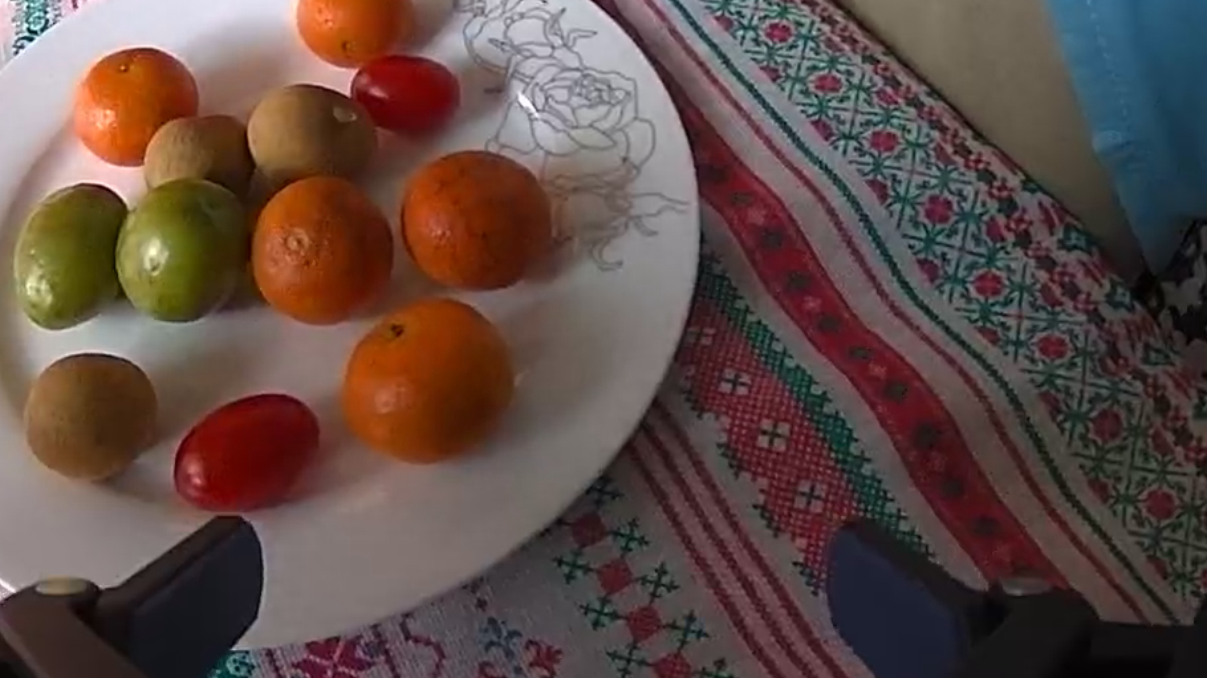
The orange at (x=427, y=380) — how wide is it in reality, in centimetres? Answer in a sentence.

A gripper closing on the orange at (x=427, y=380) needs an opening of about 3 centimetres.

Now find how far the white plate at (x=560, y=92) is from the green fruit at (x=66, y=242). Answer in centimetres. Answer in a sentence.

The distance of the green fruit at (x=66, y=242) from the white plate at (x=560, y=92) is about 12 centimetres.

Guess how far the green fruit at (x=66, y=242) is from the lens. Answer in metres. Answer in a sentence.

The estimated depth of the green fruit at (x=66, y=242) from the camera is 0.20 metres.

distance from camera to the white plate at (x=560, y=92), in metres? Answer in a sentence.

The white plate at (x=560, y=92) sits 0.24 metres from the camera.

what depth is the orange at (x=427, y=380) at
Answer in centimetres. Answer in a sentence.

The orange at (x=427, y=380) has a depth from the camera of 18 centimetres.

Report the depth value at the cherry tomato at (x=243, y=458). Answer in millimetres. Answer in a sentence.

Measured from the camera, the cherry tomato at (x=243, y=458) is 184 millimetres away.

